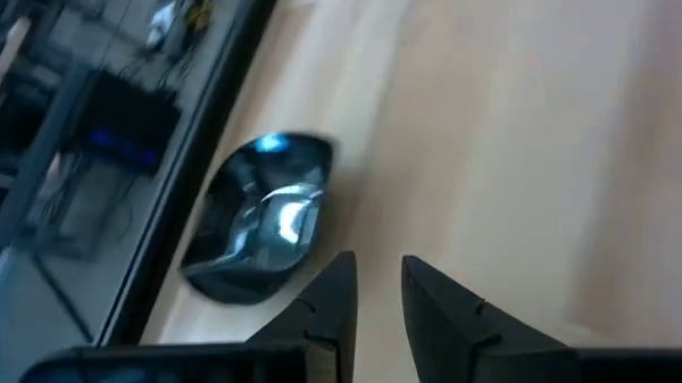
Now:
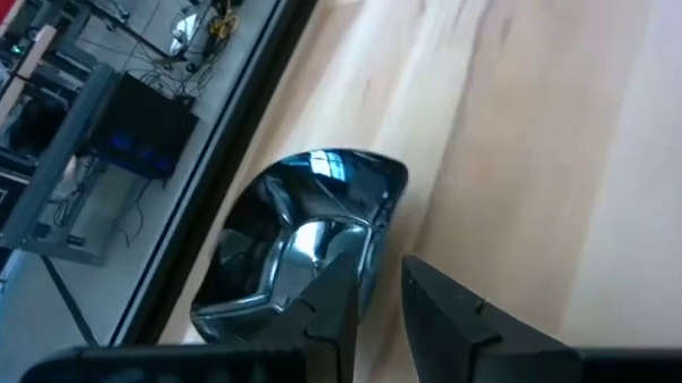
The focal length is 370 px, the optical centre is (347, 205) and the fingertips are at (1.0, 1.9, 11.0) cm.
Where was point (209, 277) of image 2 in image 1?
[192, 248]
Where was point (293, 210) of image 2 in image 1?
[257, 184]
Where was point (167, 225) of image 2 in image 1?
[151, 217]
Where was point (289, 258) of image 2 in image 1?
[254, 226]
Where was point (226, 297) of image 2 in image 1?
[207, 256]
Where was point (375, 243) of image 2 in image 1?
[318, 209]
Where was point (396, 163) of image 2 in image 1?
[328, 141]
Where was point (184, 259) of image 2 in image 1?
[166, 249]
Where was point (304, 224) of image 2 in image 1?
[266, 196]
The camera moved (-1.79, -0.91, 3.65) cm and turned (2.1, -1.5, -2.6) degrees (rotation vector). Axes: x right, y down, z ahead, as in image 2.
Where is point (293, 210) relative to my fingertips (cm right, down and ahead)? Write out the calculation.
In image 1: (257, 184)
Lens distortion: small
Without the rotation = (257, 184) rotated by (-2.1, 1.5, 2.6) degrees = (268, 194)
Parallax in x = 268 − 293 = -25 px
Pixels from centre = 268 − 347 = -79 px
Depth = (focal length × move right − pixels from centre × move ahead) / parallax = (370 × (-1.79) − (-79) × 3.65) / (-25) = (-662.3 − (-288.35)) / (-25) = -373.95 / (-25) = 15.0 cm
Right of the camera = (x − centre x) × depth / focal length = (293 − 347) × 15.0 / 370 = -2.2 cm
Down from the camera = (y − centre y) × depth / focal length = (210 − 205) × 15.0 / 370 = 0.2 cm
Offset = (right, down, depth) − fingertips = (-2.2, 0.2, 15.0) − (1.0, 1.9, 11.0) = (-3.2, -1.7, 4.0) cm
Would closing now pinch that exact spot? no
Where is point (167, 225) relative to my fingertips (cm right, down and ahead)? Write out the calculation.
In image 1: (151, 217)
Lens distortion: small
Without the rotation = (151, 217) rotated by (-2.1, 1.5, 2.6) degrees = (162, 222)
Parallax in x = 162 − 167 = -5 px, too small to triangulate
Depth ≈ 21.3 cm
Right of the camera = (x − centre x) × depth / focal length = (167 − 347) × 21.3 / 370 = -10.4 cm
Down from the camera = (y − centre y) × depth / focal length = (225 − 205) × 21.3 / 370 = 1.2 cm
Offset = (right, down, depth) − fingertips = (-10.4, 1.2, 21.3) − (1.0, 1.9, 11.0) = (-11.4, -0.7, 10.3) cm
Would closing now pinch that exact spot? no
